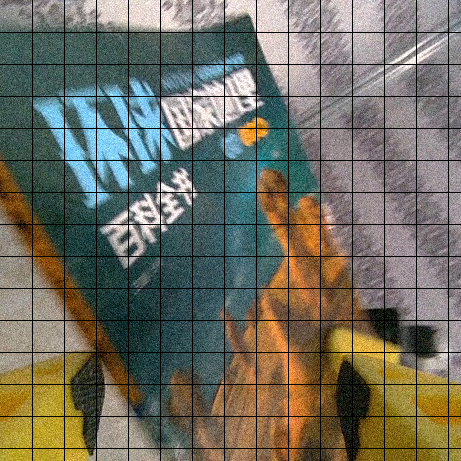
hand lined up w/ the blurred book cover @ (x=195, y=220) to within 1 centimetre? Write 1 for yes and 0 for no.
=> 0
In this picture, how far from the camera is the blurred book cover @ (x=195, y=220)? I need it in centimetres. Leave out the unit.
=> 12.5
